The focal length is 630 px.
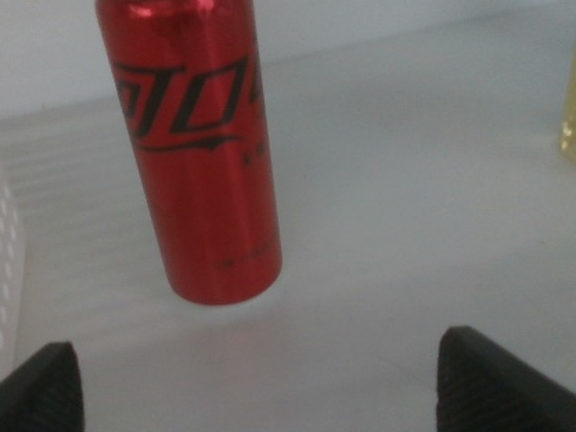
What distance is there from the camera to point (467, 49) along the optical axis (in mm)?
511

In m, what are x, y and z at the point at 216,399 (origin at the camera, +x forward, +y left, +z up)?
(0.241, 0.028, -0.071)

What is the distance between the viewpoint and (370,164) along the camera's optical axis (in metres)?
0.378

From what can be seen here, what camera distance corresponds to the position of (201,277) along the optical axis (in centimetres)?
26.5

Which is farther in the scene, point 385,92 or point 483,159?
point 385,92

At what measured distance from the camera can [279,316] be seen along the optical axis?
276mm

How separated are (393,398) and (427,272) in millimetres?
74

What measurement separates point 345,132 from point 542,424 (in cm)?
34.0

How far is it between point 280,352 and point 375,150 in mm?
174

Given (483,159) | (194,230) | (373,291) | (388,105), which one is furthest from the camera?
(388,105)

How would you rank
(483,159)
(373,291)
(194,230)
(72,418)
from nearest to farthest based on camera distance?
(72,418), (194,230), (373,291), (483,159)

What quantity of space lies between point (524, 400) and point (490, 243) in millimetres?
225

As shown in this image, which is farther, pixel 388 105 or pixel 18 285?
pixel 388 105

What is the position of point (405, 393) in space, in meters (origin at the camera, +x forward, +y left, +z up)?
(0.236, -0.043, -0.066)

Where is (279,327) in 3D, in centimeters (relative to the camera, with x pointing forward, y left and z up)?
(27.0, 0.4, -4.8)

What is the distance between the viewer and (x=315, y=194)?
35.5 centimetres

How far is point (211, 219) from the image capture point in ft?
0.799

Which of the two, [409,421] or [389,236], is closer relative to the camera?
[409,421]

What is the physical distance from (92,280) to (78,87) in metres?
0.230

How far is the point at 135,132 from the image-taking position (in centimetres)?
22.5

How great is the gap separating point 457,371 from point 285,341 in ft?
0.524

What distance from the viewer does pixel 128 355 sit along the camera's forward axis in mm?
264

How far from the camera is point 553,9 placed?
56.1 cm
